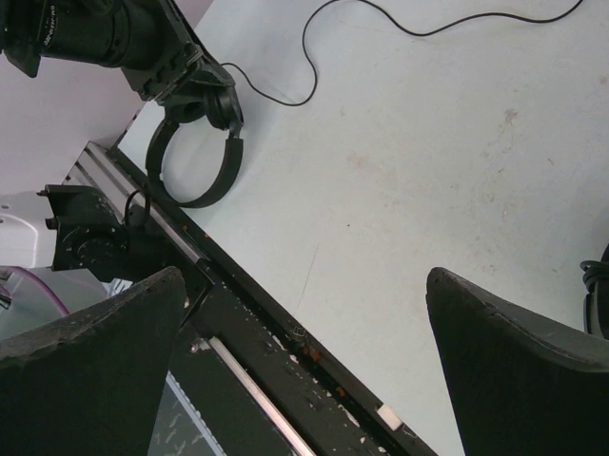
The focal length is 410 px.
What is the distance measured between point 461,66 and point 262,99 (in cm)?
24.0

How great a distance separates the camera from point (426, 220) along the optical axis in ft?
1.207

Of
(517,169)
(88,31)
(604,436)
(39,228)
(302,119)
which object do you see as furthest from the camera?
(302,119)

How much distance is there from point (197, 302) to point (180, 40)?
0.273 m

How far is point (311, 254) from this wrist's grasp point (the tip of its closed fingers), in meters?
0.270

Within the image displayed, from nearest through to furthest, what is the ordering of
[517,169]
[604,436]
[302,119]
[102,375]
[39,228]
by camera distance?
[604,436] < [102,375] < [517,169] < [39,228] < [302,119]

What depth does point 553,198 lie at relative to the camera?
12.66 inches

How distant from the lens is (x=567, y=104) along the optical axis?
13.20 inches

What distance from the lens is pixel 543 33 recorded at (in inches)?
14.26

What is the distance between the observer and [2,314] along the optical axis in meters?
0.687

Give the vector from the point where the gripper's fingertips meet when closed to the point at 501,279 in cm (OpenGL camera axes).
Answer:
(15.7, -2.3, -17.4)

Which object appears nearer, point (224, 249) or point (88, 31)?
point (88, 31)

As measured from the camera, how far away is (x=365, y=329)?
369 millimetres

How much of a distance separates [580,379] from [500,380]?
3.0 centimetres

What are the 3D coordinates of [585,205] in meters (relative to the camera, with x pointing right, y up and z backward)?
(0.214, 0.017, -0.309)

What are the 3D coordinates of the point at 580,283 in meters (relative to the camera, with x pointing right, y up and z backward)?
(0.203, -0.041, -0.297)

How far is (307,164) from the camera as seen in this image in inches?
17.82

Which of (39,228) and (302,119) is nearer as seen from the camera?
(39,228)

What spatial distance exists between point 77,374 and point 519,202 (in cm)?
33.9

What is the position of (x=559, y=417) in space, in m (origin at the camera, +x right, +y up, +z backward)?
(0.045, -0.033, -0.070)

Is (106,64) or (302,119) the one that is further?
(302,119)

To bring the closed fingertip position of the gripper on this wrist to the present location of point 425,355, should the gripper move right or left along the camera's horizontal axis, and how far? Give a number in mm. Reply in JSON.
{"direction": "right", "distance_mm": 100}

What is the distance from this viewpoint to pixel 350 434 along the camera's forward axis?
0.347 meters

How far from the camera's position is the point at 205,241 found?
0.505 m

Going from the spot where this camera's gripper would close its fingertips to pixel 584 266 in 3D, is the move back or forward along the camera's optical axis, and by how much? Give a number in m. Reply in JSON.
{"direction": "forward", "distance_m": 0.120}

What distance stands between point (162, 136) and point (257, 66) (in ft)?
0.539

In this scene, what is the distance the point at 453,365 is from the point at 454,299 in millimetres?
20
